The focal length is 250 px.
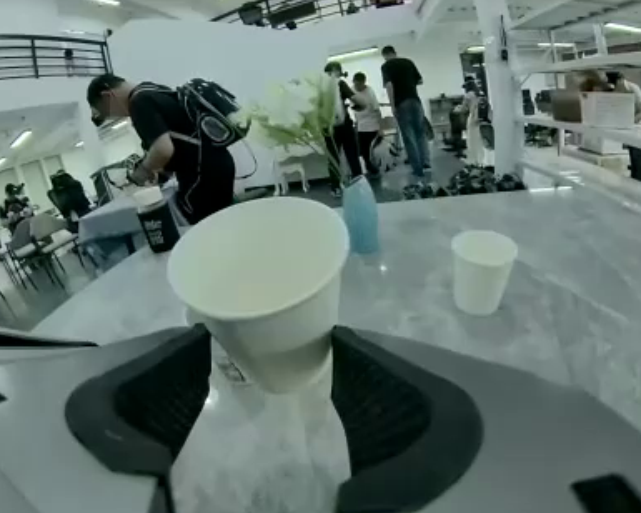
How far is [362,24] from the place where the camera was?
10.702 ft

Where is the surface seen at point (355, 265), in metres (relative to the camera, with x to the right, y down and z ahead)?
(0.055, 0.015, 0.406)

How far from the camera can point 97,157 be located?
2911mm

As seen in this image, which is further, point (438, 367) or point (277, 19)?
point (277, 19)

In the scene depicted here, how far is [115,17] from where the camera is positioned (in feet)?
8.18

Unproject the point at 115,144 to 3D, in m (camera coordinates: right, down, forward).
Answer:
(-3.625, -1.902, 3.248)

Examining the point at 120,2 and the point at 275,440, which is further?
the point at 120,2

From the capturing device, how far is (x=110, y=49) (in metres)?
2.39

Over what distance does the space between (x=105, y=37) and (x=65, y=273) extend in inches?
171.45

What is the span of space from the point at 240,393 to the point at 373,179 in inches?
128.41

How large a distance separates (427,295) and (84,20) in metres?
6.26

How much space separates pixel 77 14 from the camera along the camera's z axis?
72.71 inches

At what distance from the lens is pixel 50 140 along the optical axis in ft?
8.91

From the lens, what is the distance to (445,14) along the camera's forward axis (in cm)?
287.0

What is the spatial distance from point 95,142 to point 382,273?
4837mm

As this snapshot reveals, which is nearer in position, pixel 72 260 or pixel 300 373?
pixel 300 373

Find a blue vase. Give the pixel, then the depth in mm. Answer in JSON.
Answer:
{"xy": [358, 215], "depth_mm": 398}

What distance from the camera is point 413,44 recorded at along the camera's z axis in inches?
147.79
